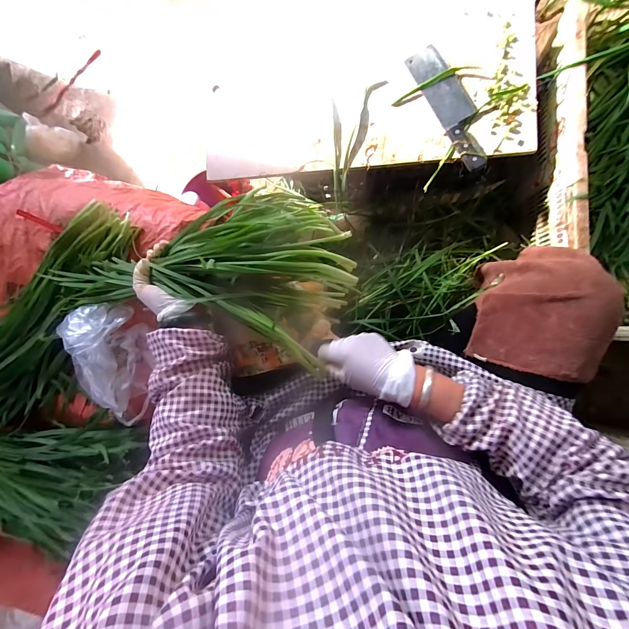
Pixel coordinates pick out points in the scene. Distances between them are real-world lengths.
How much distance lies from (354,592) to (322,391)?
0.974 feet

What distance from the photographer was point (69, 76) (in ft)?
3.908

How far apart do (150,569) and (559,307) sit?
1.733ft

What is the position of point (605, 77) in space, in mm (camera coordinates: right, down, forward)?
(546, -444, 562)

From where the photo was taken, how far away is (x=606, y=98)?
561 millimetres

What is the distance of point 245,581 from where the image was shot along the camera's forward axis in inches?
6.77

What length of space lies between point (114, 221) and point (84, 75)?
3.753ft

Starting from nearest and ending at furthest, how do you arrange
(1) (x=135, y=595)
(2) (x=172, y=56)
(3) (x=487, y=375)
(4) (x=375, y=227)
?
(1) (x=135, y=595) < (3) (x=487, y=375) < (4) (x=375, y=227) < (2) (x=172, y=56)

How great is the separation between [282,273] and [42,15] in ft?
6.007

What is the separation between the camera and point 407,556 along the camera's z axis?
0.611 ft

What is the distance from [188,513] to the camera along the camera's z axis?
25.0 cm

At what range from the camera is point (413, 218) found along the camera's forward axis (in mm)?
747

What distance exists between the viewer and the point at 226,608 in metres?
0.159

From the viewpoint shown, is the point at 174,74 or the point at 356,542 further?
the point at 174,74

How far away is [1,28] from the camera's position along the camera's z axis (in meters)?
1.302

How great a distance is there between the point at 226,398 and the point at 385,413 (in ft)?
0.713

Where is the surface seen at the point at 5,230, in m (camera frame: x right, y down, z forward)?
(-0.648, -0.176, 0.628)

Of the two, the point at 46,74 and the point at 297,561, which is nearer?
the point at 297,561

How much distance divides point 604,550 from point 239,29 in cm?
137.9

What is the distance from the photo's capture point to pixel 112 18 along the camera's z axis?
1167mm

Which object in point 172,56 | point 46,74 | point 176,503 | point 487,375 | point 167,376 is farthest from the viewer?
point 46,74

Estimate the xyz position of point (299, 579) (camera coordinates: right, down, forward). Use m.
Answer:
(-0.010, 0.170, 0.192)

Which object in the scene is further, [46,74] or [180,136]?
[46,74]
